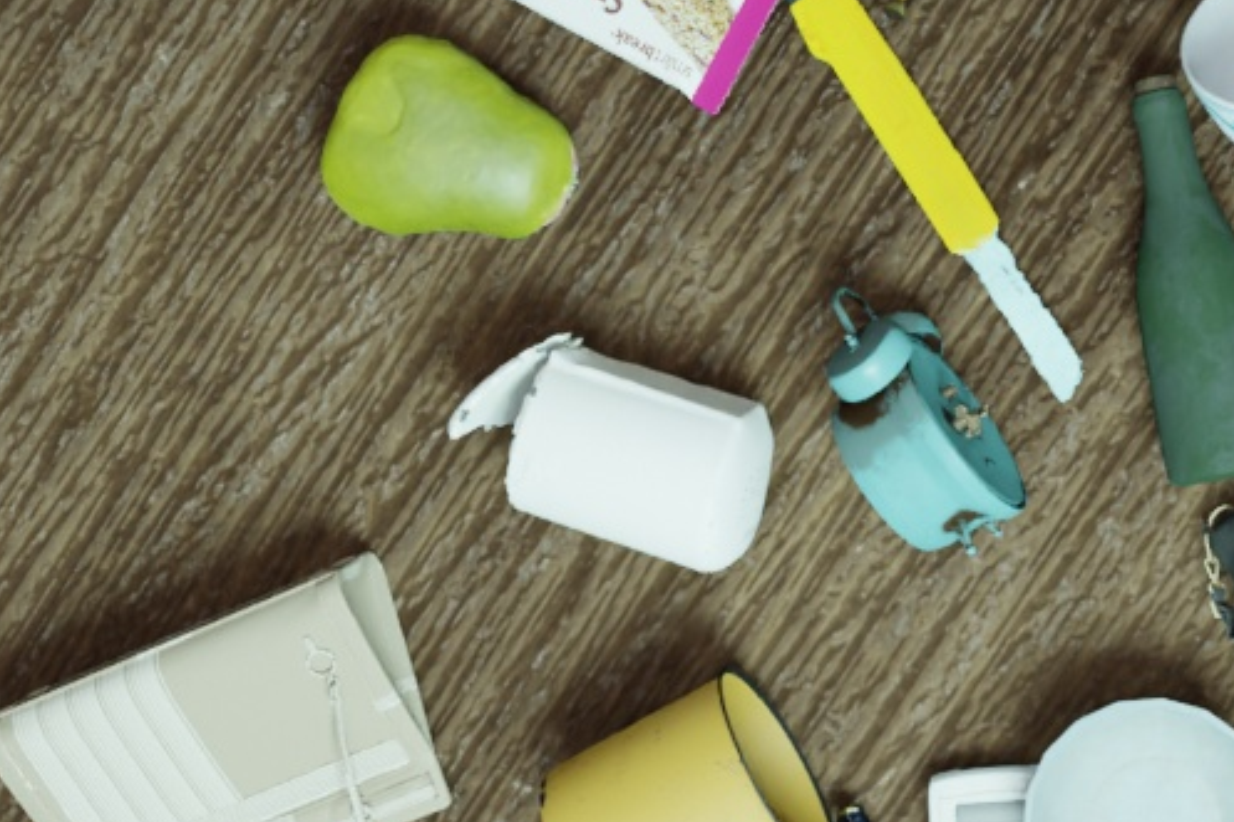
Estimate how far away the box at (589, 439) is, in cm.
98.3
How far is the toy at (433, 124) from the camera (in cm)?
100.6
